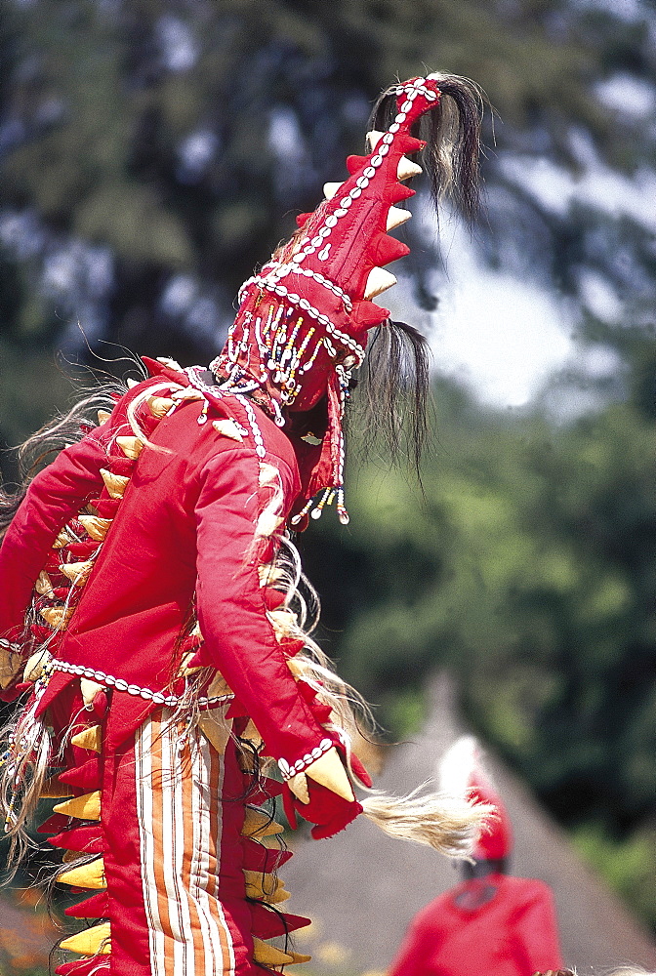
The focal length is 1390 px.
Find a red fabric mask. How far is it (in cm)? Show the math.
Location: (327, 303)
Edges: (296, 521), (401, 84)
Size in pixels = √((401 - 296)² + (521 - 84)²) = 449 px
Real size ≈ 79.7 cm
Depth = focal length · real size / size in pixels = 1390 · 79.7 / 449 = 246.7 cm
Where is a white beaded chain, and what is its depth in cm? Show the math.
Location: (128, 685)
Edges: (52, 666), (233, 697)
Size in pixels = √((233 - 52)² + (697 - 666)²) = 184 px
Real size ≈ 30.6 cm
Depth = focal length · real size / size in pixels = 1390 · 30.6 / 184 = 231.2 cm
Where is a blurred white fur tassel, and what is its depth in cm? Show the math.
Location: (430, 820)
Edges: (362, 806), (484, 829)
Size in pixels = √((484 - 362)² + (829 - 806)²) = 124 px
Real size ≈ 20.2 cm
Depth = focal length · real size / size in pixels = 1390 · 20.2 / 124 = 226.4 cm
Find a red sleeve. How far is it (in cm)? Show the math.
Location: (246, 606)
Edges: (214, 457), (278, 758)
Size in pixels = √((278 - 214)² + (758 - 457)²) = 308 px
Real size ≈ 47.0 cm
Depth = focal length · real size / size in pixels = 1390 · 47.0 / 308 = 212.1 cm
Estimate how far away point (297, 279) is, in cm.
239.5
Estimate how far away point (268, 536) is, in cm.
217.2
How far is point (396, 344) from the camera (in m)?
2.691
